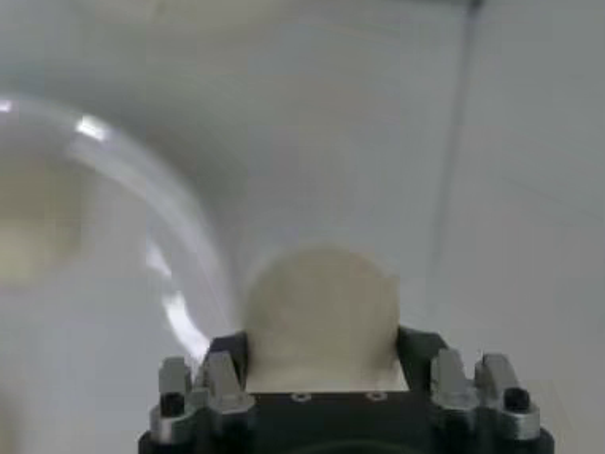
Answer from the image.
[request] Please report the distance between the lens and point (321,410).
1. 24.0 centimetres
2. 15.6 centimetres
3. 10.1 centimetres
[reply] 2
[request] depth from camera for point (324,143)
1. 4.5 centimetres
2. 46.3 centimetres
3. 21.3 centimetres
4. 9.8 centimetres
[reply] 2
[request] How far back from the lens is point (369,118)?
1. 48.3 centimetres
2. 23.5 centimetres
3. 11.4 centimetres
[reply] 1
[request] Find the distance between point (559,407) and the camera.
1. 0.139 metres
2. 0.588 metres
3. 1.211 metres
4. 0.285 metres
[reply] 2
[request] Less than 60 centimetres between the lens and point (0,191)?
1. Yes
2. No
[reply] 1
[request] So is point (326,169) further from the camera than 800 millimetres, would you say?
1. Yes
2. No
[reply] 2
